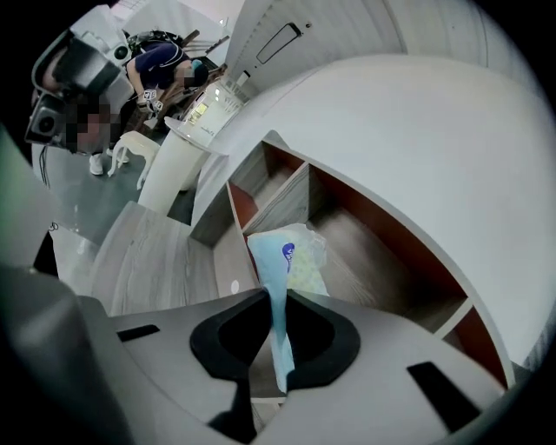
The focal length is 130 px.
So how far away from us is pixel (180, 198) in this picture?
Answer:
125.1 cm
Taking pixel (400, 205) as the reference, how far behind it is pixel (196, 152) in depth?
Answer:
52.9 cm
Does the camera see pixel (258, 218) at a greater distance than pixel (274, 282)? Reply YES or NO.
Answer:
YES
By what amount is pixel (263, 122) deeper than pixel (381, 292)?
Answer:
77.2 cm
Using depth, how far is pixel (180, 198) from pixel (381, 292)?
Answer:
171.4 cm
